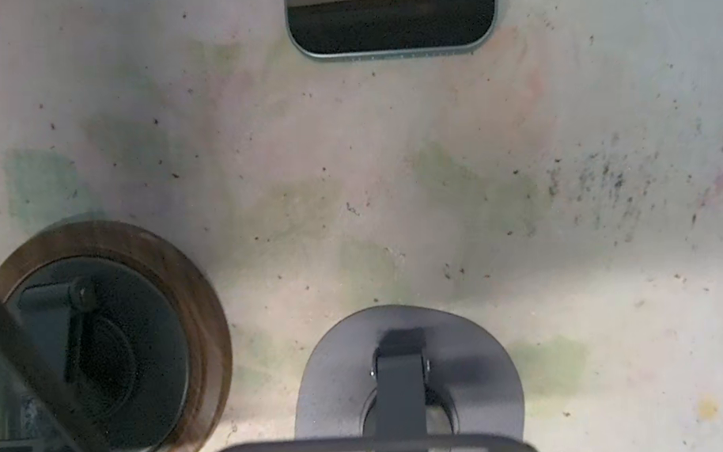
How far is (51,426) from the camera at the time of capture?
4.71 inches

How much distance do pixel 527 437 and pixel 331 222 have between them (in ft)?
0.332

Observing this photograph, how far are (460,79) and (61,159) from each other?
14.7 cm

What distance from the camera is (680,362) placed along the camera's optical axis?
0.594 feet

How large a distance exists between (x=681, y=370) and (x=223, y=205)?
173 mm

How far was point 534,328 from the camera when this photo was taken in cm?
18.6

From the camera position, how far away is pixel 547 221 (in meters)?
0.185

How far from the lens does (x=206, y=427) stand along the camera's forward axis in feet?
0.637

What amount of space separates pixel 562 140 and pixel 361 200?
73 mm

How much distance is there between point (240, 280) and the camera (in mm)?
198

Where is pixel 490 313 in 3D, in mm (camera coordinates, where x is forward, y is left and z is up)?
(187, -47, -30)

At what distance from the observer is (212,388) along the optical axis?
19.3cm

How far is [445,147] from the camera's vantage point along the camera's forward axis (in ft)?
0.616

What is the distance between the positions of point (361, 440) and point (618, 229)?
5.45 inches

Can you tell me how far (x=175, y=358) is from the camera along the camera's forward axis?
190mm

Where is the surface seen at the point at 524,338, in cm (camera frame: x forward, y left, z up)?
(18.6, -5.9, -3.8)

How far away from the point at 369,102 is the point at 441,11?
37mm

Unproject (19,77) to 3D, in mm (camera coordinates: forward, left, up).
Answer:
(206, 122, 49)
